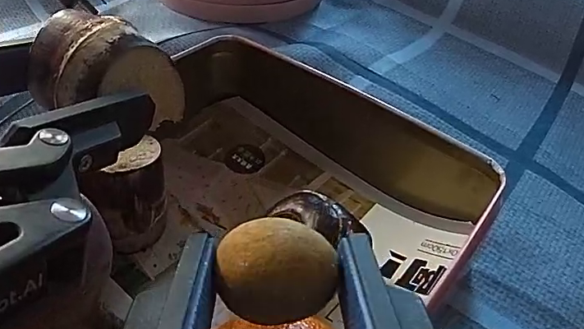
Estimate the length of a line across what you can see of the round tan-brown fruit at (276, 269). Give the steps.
Actual span ~ 2.4 cm
Endpoints: (276, 217), (276, 323)
Apparent span = 323 - 217 = 106 px
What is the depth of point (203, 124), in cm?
25.2
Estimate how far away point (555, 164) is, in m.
0.248
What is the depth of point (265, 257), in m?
0.106
